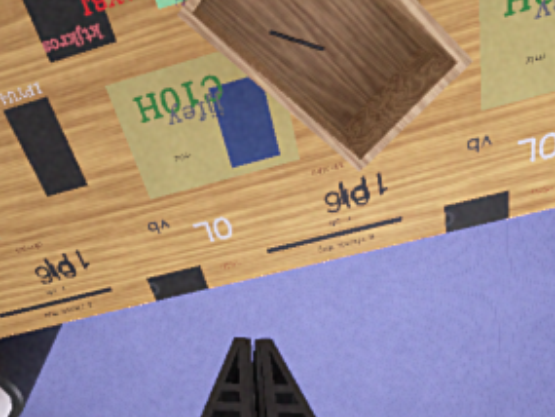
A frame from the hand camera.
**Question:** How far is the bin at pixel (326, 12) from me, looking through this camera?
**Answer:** 36.1cm

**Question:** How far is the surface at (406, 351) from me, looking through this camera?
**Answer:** 168.6cm

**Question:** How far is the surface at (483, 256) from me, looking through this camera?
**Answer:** 153.2cm

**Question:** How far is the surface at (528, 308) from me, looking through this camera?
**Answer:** 164.7cm

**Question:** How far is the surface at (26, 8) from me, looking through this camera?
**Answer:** 33.5cm

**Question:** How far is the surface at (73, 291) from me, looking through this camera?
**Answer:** 44.9cm

